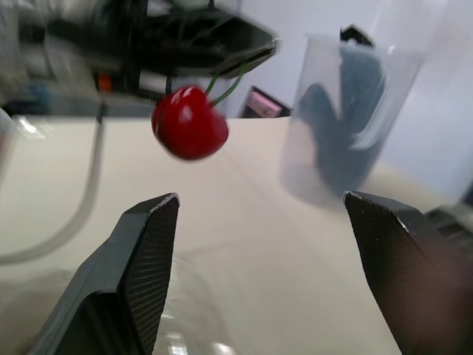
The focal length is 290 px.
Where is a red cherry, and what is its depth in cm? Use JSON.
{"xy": [191, 123], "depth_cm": 12.8}
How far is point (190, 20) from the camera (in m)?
0.13
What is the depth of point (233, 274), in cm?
34.0
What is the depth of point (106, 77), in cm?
15.7
